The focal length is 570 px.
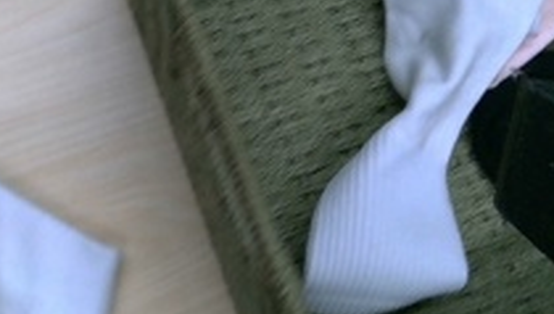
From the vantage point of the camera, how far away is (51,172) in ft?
0.917

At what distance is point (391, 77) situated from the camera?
1.029 feet

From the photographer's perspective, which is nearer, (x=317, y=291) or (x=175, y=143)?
(x=317, y=291)

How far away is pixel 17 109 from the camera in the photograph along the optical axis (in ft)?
0.916

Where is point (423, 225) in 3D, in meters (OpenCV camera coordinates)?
(0.063, 0.030, 0.273)

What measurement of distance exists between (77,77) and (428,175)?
17.9 cm

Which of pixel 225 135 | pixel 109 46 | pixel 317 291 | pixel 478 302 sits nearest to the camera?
pixel 225 135

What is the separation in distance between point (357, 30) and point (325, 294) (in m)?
0.142

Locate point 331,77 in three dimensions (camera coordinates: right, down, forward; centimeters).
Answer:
(2.8, -4.3, 31.5)

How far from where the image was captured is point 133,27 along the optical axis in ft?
0.978

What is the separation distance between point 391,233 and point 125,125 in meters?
0.139

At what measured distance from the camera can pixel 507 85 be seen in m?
0.322

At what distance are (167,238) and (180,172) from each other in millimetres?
34

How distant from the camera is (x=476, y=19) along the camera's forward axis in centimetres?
28.9

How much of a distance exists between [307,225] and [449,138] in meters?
0.081

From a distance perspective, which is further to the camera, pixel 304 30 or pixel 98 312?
pixel 304 30

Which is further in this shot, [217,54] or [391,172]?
[217,54]

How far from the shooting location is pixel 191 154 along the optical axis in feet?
0.878

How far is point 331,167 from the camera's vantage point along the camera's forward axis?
1.010 ft

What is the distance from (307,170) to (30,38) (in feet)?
0.532

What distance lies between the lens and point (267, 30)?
30.9cm

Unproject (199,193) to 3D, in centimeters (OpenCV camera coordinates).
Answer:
(-3.9, 1.8, 28.2)

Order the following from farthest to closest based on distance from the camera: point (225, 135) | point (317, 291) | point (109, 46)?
point (109, 46) → point (317, 291) → point (225, 135)
